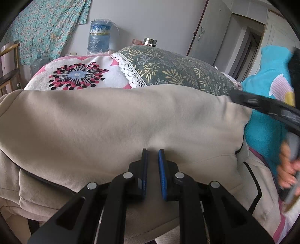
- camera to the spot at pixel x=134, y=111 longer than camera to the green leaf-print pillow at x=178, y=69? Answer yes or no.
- No
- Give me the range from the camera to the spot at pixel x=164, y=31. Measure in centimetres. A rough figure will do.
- Roughly 123 cm from the viewpoint.
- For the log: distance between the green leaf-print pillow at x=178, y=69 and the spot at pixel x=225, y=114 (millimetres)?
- roughly 125 mm
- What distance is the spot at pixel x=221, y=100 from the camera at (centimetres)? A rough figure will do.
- It's 19 cm away.
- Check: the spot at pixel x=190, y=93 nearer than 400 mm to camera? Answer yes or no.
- Yes
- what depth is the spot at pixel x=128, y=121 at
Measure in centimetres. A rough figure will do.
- Roughly 11 cm from the viewpoint.
